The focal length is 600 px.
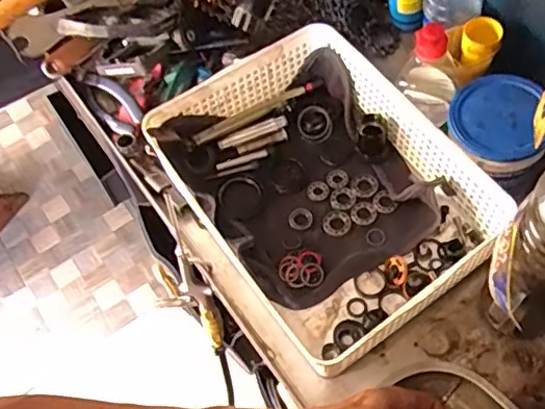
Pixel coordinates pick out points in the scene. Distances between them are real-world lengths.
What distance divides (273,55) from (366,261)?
25.3 cm

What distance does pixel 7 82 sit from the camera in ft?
3.507

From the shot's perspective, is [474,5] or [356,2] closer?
[474,5]

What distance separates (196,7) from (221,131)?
0.536 feet

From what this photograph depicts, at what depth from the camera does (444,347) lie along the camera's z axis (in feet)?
1.885

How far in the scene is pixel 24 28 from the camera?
31.96 inches

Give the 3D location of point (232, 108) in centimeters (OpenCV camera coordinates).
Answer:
(-4.4, -10.8, 69.8)

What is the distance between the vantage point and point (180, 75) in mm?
758

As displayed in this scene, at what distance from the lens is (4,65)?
1048mm

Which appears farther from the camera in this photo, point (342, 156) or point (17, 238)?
point (17, 238)

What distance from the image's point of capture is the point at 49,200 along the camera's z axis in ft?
5.673

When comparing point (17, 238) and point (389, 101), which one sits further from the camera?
point (17, 238)

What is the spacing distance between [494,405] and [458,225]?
0.191 m

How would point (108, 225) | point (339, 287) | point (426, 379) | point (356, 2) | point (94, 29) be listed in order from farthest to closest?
point (108, 225), point (356, 2), point (94, 29), point (339, 287), point (426, 379)

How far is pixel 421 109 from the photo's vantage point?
0.632 meters

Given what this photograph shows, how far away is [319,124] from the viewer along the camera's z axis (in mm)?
702

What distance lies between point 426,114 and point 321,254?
0.611ft

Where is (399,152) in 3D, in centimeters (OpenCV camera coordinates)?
(14.4, -5.8, 67.0)

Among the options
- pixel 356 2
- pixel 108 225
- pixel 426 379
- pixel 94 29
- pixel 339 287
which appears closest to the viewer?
pixel 426 379

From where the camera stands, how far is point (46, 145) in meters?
1.830

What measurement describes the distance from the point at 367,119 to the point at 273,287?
214 millimetres

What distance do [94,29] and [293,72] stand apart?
0.221m

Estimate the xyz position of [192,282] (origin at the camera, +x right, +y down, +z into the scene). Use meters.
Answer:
(-0.085, 0.086, 0.655)
